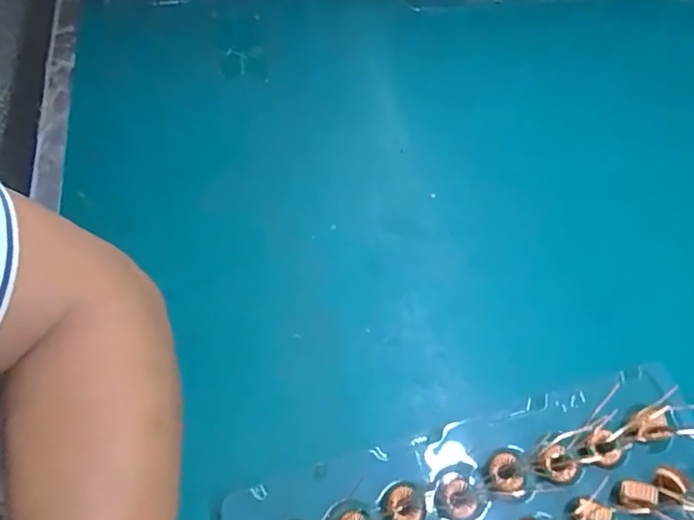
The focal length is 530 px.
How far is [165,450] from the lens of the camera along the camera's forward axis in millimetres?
267

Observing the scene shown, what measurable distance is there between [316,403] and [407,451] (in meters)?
0.065

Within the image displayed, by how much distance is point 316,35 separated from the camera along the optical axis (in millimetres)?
520

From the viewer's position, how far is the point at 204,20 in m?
0.510

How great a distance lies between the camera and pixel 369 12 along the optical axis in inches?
21.17

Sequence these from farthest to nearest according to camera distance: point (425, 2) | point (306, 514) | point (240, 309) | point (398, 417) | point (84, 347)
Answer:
1. point (425, 2)
2. point (240, 309)
3. point (398, 417)
4. point (306, 514)
5. point (84, 347)

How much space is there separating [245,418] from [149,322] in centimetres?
8.4

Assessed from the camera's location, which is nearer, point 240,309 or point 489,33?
point 240,309

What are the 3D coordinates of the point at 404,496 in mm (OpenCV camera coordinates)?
(33, 132, 296)

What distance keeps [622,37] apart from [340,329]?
470 mm

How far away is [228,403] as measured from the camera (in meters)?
0.335

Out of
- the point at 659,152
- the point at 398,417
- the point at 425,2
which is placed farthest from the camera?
the point at 659,152

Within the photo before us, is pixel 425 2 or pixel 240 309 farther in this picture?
pixel 425 2

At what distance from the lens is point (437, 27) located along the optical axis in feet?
1.736

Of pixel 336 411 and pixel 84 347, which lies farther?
pixel 336 411

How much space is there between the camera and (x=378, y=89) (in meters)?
0.505

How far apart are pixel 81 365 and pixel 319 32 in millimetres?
394

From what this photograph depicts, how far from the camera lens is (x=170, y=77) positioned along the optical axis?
493 mm

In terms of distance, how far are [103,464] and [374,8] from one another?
1.557 feet

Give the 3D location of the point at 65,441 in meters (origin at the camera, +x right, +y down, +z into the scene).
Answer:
(-0.124, 0.081, 0.244)

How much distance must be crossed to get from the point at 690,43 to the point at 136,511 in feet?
2.272

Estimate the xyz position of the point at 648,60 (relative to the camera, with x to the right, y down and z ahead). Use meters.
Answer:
(0.341, -0.225, 0.578)

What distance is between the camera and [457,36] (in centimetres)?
53.3
